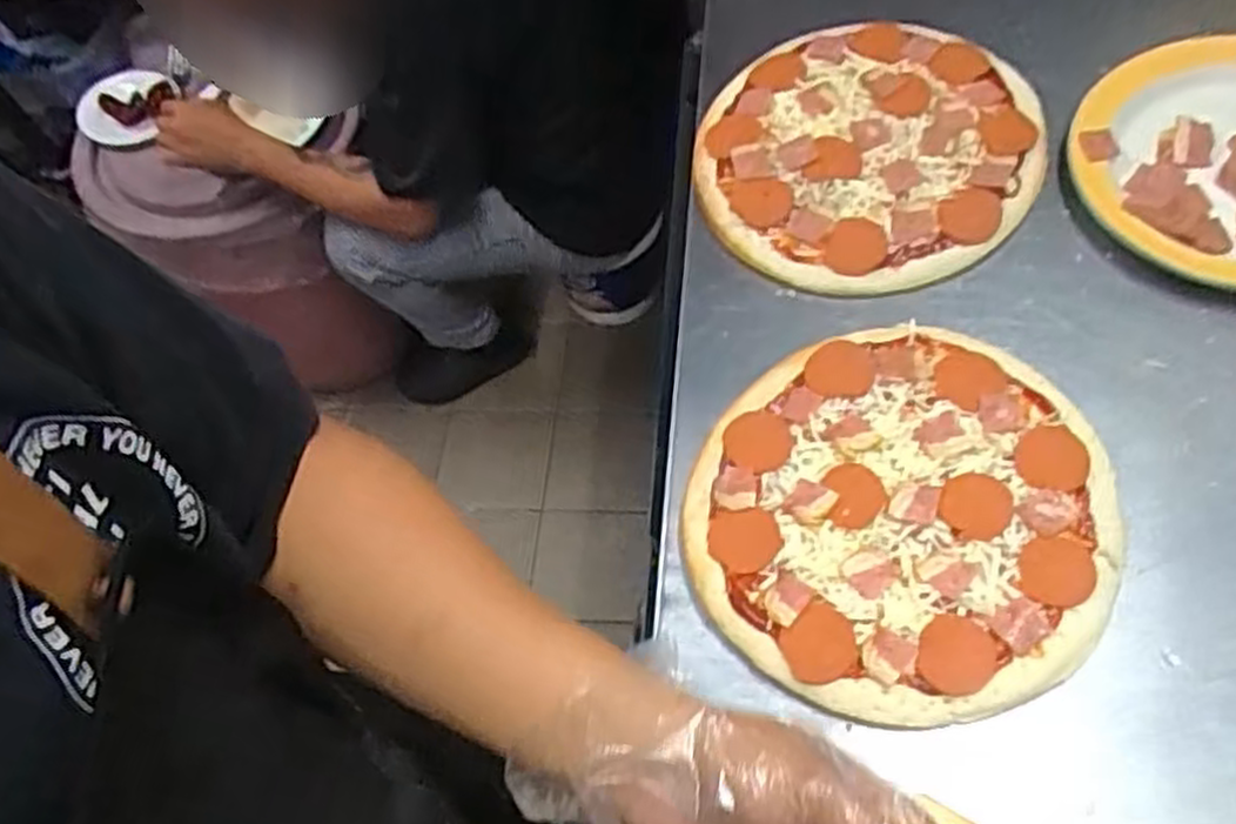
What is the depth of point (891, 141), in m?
0.666
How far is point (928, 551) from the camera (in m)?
0.545
